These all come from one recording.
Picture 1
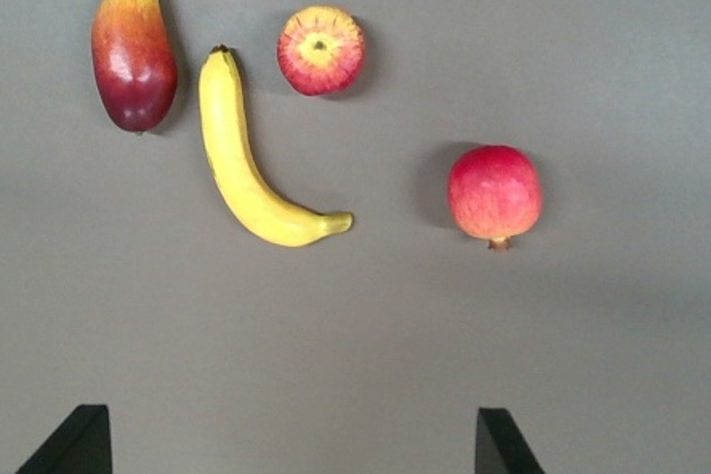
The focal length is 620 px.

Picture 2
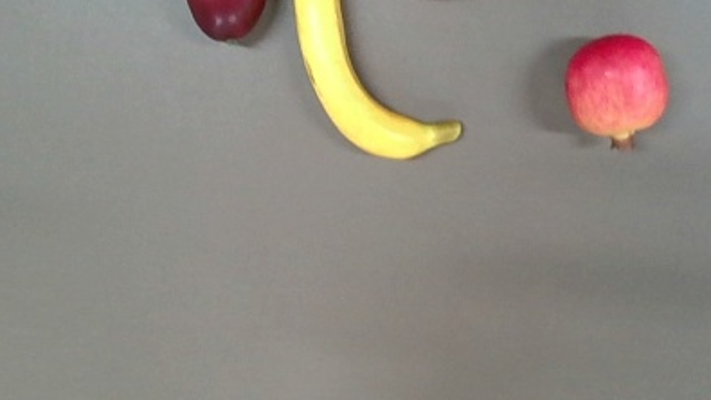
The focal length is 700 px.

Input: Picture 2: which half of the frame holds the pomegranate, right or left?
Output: right
